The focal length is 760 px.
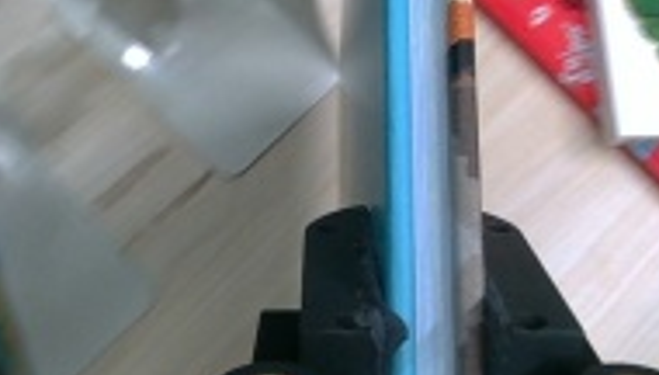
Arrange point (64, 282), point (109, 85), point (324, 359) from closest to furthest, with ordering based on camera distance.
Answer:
point (324, 359) < point (64, 282) < point (109, 85)

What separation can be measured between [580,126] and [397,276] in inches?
13.48

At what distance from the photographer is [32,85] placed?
1.239 feet

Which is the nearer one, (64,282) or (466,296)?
(466,296)

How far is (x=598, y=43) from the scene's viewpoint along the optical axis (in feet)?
1.277

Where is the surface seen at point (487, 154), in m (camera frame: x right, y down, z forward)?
(0.082, -0.017, 0.390)

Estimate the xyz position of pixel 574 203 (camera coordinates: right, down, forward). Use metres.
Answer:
(0.126, 0.008, 0.387)

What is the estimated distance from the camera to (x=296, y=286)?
14.34 inches

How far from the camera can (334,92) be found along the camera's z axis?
1.284 ft

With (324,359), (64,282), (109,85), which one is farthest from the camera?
(109,85)

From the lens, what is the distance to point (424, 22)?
9.1cm

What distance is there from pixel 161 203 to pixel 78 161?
0.149 ft

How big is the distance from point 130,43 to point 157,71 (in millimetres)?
21

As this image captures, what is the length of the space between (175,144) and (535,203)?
7.28 inches

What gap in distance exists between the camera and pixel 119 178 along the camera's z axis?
0.370m

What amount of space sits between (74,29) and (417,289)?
1.140 ft

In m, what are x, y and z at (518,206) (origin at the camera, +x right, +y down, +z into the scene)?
(0.097, 0.010, 0.384)

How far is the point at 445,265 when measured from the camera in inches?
3.25

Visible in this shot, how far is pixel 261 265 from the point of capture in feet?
1.199

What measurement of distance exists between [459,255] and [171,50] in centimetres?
32.9

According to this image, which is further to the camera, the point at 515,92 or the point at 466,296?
the point at 515,92

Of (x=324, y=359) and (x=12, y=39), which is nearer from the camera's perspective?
(x=324, y=359)

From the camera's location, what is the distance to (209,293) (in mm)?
360
